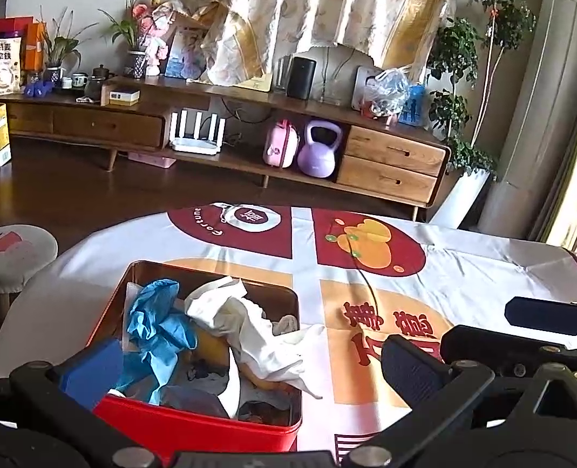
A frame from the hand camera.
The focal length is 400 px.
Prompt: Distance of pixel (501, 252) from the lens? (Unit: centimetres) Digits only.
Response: 82.1

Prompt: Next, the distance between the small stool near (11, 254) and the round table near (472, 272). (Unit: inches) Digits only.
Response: 43.1

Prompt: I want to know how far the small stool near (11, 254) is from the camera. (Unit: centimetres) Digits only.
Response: 88.9

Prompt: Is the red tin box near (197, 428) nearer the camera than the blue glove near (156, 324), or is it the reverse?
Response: red tin box

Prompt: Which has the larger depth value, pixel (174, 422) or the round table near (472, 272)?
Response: round table near (472, 272)

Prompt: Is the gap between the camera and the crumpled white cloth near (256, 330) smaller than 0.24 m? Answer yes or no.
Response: no

